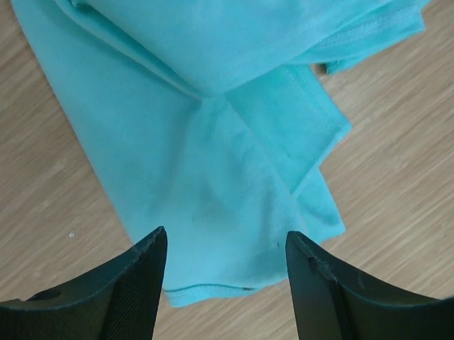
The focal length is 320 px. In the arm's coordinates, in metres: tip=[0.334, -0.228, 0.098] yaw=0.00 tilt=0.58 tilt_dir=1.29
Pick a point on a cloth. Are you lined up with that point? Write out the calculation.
Cloth: pixel (206, 125)
Spot straight below the gripper: (214, 199)
Error right in the picture ≈ -0.004 m
Error up in the picture ≈ 0.045 m
Picture right, in the arm's axes = (cos(yaw), sin(yaw)) = (cos(0.00), sin(0.00)) = (1.000, 0.000)
Picture up, in the arm's axes = (-sin(yaw), cos(yaw)) = (0.000, 1.000)
Move = error right × picture right + error up × picture up = -0.004 × (1.000, 0.000) + 0.045 × (0.000, 1.000) = (-0.004, 0.045) m
Target = tip + move = (0.334, -0.228) + (-0.004, 0.045) = (0.330, -0.183) m
Length of the move = √((-0.004)² + 0.045²) = 0.045 m
Lined up (within 0.02 m)? 0.045 ≥ 0.02, so no
